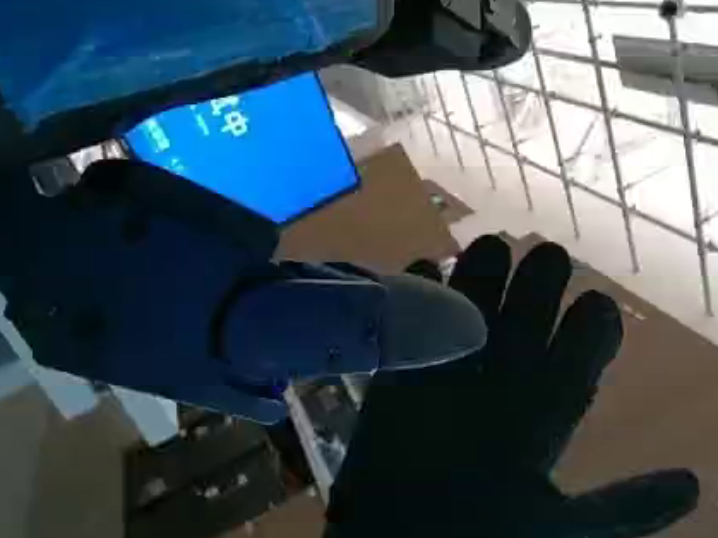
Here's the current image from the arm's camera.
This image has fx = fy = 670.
How far back from the lens is the spot at pixel <713, 65>, in m? Just the number.

2.83

the spot at pixel <458, 206> vs the spot at pixel <607, 233>, which is further away

spot at pixel <458, 206>

Estimate depth: the spot at pixel <520, 187>. Give it in m. Just the number.

4.66

Determine whether the spot at pixel <621, 88> is positioned farther from the camera than the spot at pixel <213, 492>.

Yep

Let me know the depth of the spot at pixel <657, 444>. Give it in m. Just the number.

2.55

